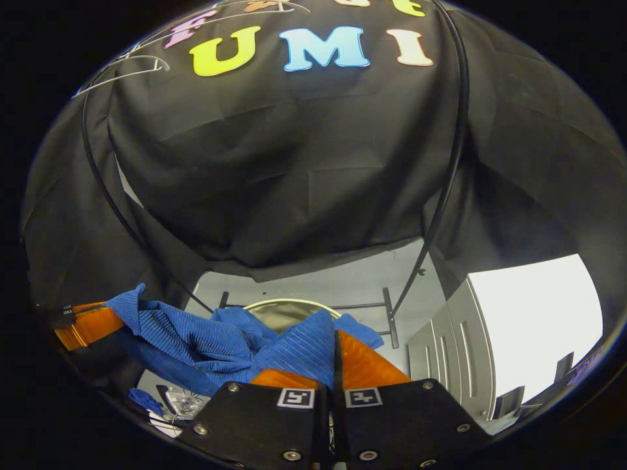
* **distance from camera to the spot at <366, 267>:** 1058 mm
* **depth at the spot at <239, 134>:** 650 mm
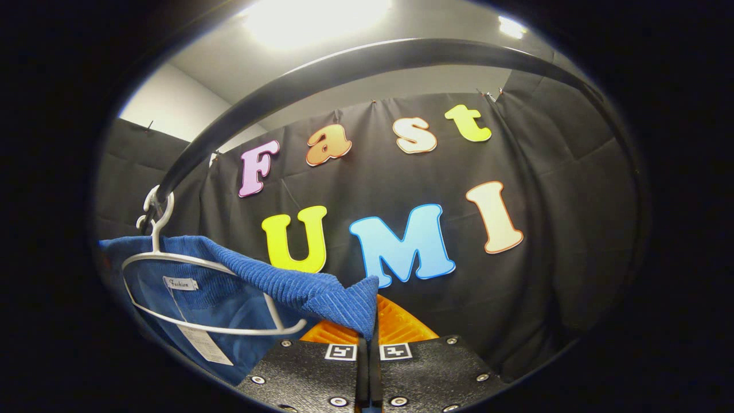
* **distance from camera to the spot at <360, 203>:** 673 mm
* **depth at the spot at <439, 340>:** 65 mm
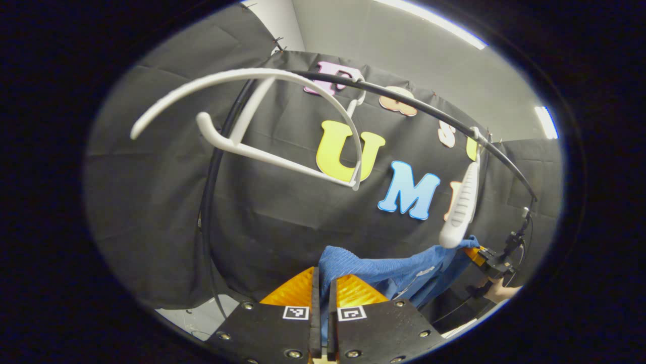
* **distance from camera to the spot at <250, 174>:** 729 mm
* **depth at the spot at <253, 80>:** 247 mm
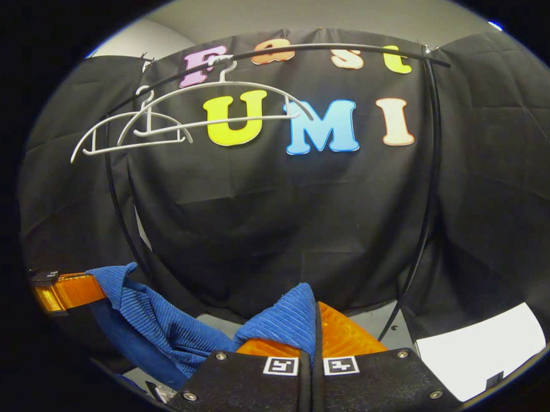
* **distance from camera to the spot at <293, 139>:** 845 mm
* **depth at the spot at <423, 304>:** 777 mm
